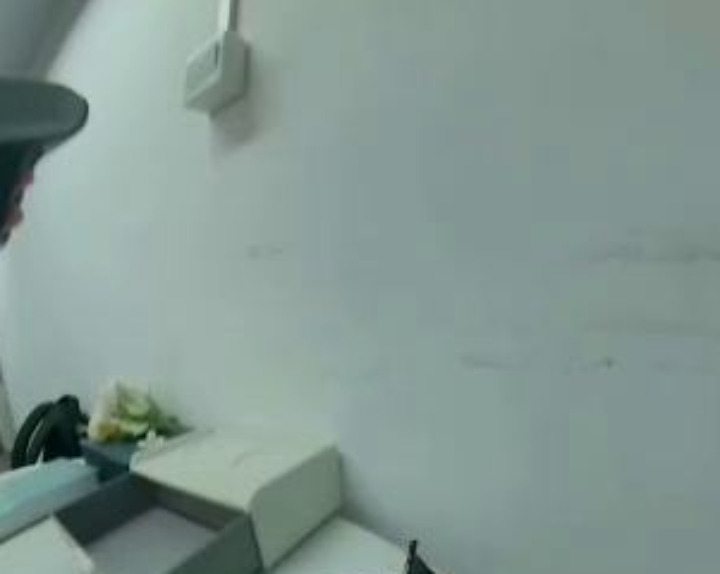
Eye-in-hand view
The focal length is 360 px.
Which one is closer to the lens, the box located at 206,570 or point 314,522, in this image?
The box located at 206,570.
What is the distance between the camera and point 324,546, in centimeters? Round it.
30 centimeters.
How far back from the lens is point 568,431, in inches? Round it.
10 inches.
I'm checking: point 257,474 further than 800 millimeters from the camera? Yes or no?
No.
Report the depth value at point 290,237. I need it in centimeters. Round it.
44 centimeters.
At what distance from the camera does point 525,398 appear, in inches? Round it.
11 inches.
